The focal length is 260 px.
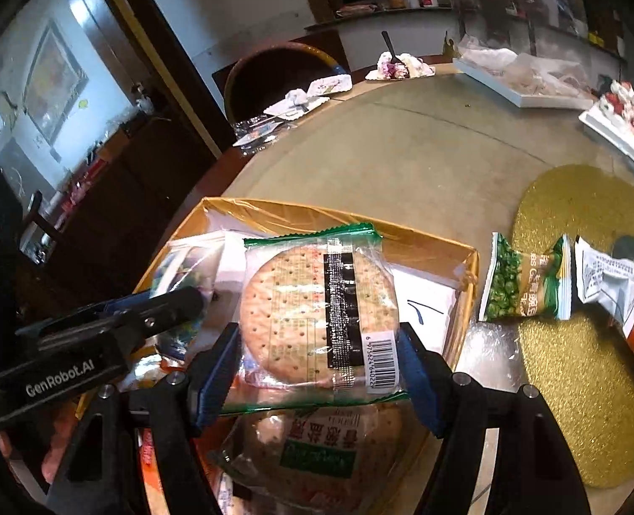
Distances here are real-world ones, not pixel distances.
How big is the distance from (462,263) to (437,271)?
0.061 ft

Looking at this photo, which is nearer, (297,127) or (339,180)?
(339,180)

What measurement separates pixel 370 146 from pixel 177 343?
0.986 feet

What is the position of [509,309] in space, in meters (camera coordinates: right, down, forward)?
(0.108, 0.028, 0.114)

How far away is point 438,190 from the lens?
232mm

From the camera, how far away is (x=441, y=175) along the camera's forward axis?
0.242 metres

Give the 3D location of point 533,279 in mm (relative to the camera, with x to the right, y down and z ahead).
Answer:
(120, 11, 106)

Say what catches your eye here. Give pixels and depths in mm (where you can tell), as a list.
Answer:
- round table (404,152): 279 mm
- orange-and-white packet (622,295)
- green pea packet (526,287): 108 mm
- cracker packet (315,316): 110 mm
- gold placemat (580,362)

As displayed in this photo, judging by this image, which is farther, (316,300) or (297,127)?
(297,127)

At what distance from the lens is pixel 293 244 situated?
0.135 metres

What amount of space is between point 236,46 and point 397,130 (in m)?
1.338

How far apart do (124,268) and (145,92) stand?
808 mm

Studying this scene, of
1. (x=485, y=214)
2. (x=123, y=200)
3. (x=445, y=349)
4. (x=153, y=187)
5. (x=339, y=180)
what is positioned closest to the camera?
(x=445, y=349)

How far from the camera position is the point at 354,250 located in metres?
0.129

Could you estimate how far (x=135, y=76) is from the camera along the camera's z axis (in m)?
0.762

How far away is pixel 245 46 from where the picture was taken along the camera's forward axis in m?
1.022

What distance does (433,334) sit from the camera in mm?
133

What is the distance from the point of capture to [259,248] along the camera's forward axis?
137 millimetres
